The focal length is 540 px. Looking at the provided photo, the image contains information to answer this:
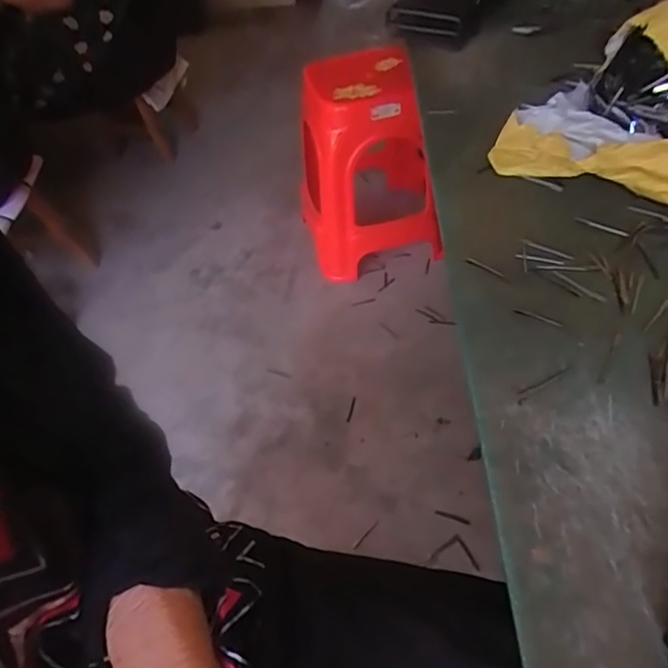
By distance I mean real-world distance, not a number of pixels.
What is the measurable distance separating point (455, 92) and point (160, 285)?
38.33 inches

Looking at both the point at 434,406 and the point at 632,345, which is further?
the point at 434,406

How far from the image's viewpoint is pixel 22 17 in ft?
5.408

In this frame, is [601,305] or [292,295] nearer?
[601,305]

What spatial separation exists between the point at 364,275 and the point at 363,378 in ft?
1.203

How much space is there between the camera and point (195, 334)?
1431mm

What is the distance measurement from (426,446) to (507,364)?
2.083ft

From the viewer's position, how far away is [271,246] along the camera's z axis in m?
1.765

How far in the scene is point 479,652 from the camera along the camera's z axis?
1.458ft

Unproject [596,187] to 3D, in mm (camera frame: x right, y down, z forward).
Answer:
(326, -182, 672)

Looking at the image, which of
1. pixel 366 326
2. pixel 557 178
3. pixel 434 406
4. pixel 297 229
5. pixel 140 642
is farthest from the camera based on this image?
pixel 297 229

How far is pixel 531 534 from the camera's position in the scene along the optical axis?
417 millimetres

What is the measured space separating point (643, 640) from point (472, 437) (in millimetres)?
757

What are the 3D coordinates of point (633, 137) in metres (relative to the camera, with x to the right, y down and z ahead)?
(0.330, -0.217, 0.596)

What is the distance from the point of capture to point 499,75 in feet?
3.109

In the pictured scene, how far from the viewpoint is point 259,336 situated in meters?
1.402

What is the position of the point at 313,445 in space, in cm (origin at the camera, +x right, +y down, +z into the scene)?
(-4.5, 24.9, 119.9)

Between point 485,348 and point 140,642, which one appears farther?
point 485,348

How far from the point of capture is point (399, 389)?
1227 millimetres

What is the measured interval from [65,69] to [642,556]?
6.525 feet

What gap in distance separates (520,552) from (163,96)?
83.10 inches

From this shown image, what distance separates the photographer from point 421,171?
1597mm

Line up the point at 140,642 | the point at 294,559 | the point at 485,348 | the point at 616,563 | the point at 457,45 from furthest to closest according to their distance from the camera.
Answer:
1. the point at 457,45
2. the point at 485,348
3. the point at 294,559
4. the point at 616,563
5. the point at 140,642
